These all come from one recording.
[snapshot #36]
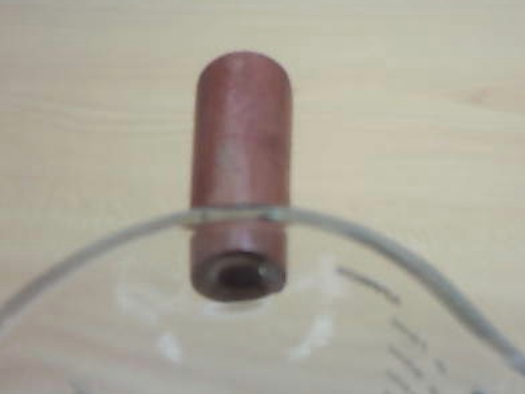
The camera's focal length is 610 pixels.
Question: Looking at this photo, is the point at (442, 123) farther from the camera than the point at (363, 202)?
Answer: yes

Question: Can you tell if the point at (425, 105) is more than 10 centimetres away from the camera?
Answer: yes

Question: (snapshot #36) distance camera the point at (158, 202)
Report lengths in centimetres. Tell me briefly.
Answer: Approximately 24.4 centimetres.

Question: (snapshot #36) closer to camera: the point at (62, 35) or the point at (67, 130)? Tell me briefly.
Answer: Closer: the point at (67, 130)

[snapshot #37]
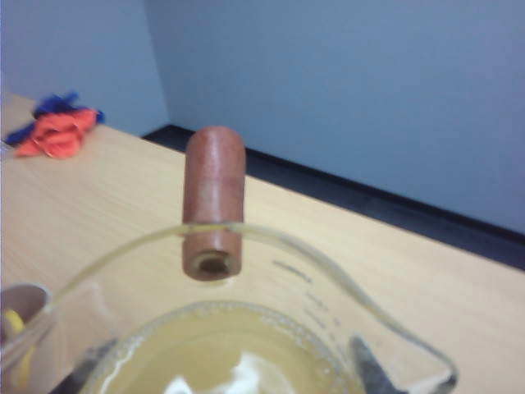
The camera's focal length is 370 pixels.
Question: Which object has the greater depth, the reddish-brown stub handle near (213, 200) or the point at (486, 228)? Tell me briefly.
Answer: The more distant is the point at (486, 228).

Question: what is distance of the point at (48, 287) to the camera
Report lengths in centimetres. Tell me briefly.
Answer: Depth: 47.4 centimetres.

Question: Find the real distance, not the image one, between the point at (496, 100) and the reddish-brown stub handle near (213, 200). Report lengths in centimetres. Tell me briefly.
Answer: I'd say 154.1 centimetres.

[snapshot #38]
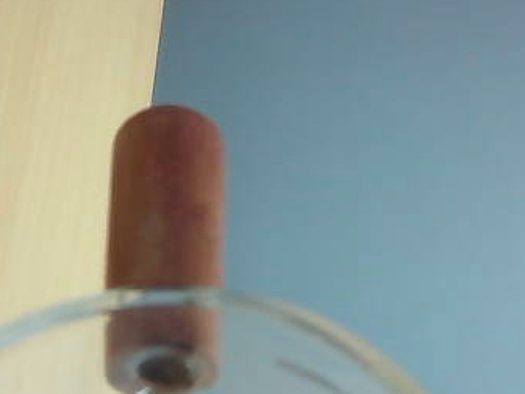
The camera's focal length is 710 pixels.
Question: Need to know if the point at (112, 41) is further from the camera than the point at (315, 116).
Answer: no

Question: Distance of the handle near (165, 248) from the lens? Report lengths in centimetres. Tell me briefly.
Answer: Roughly 9.3 centimetres from the viewpoint.

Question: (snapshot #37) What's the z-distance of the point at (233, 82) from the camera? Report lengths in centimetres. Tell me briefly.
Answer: The depth is 208.0 centimetres.

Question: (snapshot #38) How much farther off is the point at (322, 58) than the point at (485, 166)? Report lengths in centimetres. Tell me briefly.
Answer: I'd say 34.0 centimetres.

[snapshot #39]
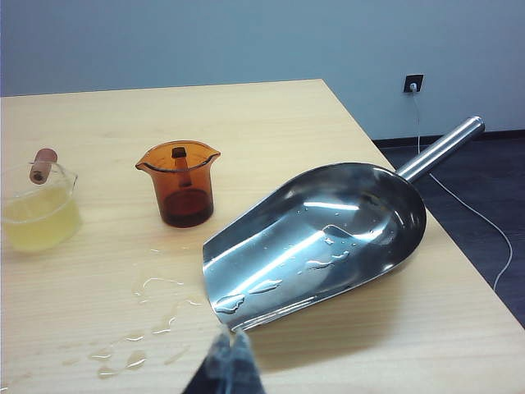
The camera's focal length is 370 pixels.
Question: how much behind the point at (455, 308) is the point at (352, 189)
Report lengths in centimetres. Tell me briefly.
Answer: It's 5.4 centimetres deeper.

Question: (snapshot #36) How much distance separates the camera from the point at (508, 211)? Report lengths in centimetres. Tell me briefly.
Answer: Maybe 21.8 centimetres.

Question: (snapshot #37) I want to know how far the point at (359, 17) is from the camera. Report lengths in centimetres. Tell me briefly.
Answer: Looks like 148.3 centimetres.

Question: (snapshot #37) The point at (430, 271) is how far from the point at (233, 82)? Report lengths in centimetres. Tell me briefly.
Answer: About 180.9 centimetres apart.

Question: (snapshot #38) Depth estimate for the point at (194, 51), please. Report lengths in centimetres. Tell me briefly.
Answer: 229.2 centimetres, roughly.

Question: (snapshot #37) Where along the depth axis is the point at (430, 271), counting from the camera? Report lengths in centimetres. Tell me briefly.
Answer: Around 46.9 centimetres.

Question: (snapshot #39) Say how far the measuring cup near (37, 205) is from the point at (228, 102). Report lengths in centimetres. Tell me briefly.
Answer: About 35.8 centimetres apart.

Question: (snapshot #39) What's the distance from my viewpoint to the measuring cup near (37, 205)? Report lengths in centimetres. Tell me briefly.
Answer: 30.3 centimetres, roughly.

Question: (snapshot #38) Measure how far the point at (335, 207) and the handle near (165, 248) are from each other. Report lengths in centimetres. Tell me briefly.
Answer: About 177.4 centimetres, straight-line.

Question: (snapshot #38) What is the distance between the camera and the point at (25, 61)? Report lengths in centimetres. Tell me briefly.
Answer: It's about 52.6 centimetres away.

